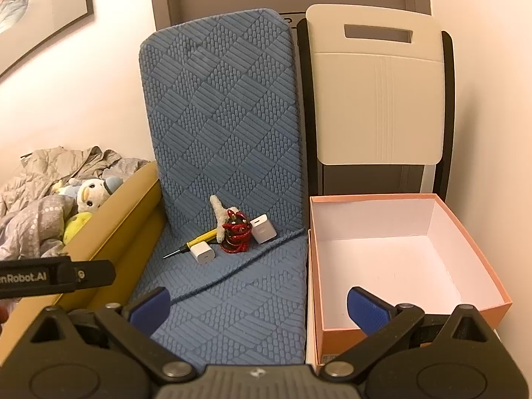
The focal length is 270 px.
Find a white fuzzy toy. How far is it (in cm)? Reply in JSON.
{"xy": [220, 212], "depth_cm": 60.9}
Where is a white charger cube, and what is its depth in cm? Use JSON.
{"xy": [264, 230], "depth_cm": 59.4}
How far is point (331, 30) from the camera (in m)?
0.381
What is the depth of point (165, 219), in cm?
69.7
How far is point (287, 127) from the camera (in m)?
0.513
